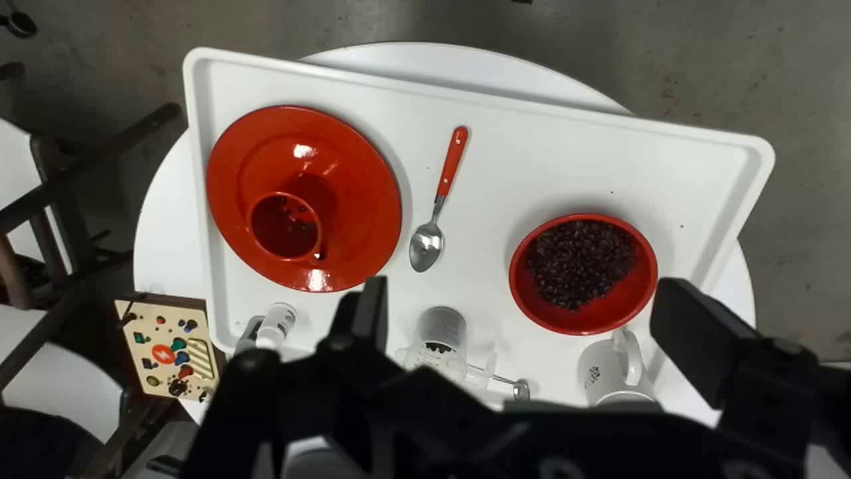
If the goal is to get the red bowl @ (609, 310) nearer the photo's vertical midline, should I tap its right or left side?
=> Right
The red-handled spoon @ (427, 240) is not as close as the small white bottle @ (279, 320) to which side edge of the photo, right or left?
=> Left
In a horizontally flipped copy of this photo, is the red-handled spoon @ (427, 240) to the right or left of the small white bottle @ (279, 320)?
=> Left
